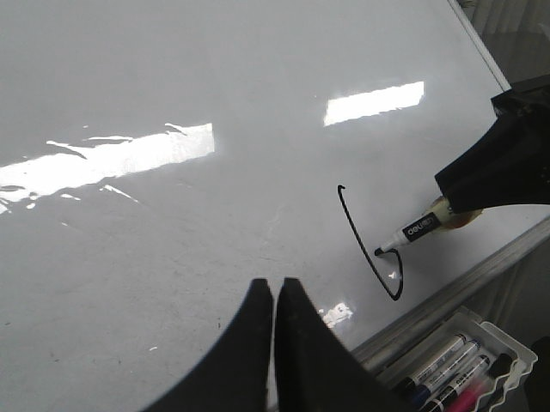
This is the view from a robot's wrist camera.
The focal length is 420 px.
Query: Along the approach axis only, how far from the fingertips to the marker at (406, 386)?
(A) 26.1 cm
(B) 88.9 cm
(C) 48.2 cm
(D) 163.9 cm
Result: A
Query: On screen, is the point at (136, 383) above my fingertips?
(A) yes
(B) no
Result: B
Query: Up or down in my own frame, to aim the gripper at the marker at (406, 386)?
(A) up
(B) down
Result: B
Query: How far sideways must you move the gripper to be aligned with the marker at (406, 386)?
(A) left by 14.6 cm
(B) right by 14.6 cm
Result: B
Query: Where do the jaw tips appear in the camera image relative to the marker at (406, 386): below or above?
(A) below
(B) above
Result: B
